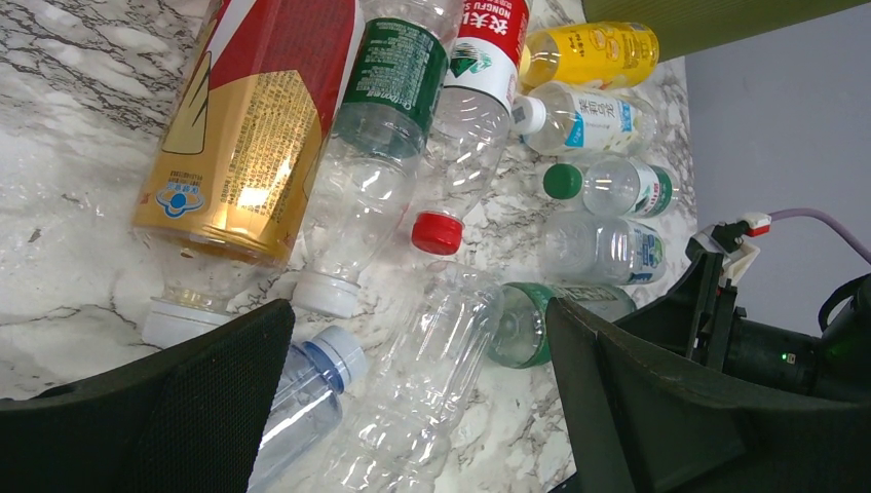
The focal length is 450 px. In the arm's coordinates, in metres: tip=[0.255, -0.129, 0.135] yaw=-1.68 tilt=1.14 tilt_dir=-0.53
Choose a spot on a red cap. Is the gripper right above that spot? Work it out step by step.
Red cap: pixel (437, 233)
Spot straight below the gripper: (266, 304)
Offset right in the picture: about 0.090 m
Offset up in the picture: about 0.044 m
Picture right, in the arm's axes = (cos(yaw), sin(yaw)) = (cos(-1.68), sin(-1.68)) = (-0.109, -0.994)
Picture up, in the arm's axes = (-sin(yaw), cos(yaw)) = (0.994, -0.109)
Move = offset right * picture right + offset up * picture up = 0.090 * (-0.109, -0.994) + 0.044 * (0.994, -0.109) = (0.034, -0.094) m
Target = tip + move = (0.255, -0.129) + (0.034, -0.094) = (0.289, -0.223) m
Distance to move = sqrt(0.034^2 + (-0.094)^2) = 0.100 m
Lined up (within 0.02 m)? 0.100 >= 0.02, so no
